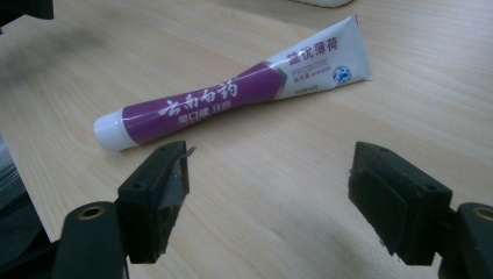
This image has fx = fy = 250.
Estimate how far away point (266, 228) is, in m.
0.140
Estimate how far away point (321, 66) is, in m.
0.174
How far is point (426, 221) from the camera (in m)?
0.066
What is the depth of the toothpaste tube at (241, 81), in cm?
17.4
